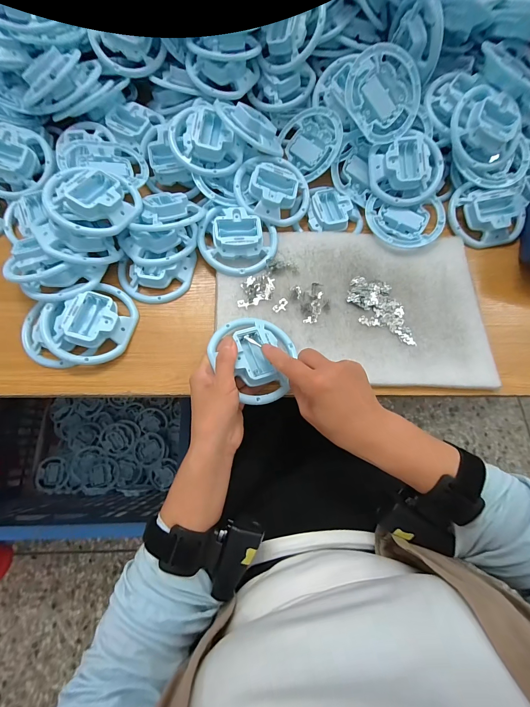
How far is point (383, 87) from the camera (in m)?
0.385
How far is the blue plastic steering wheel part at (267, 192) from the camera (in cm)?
39.9
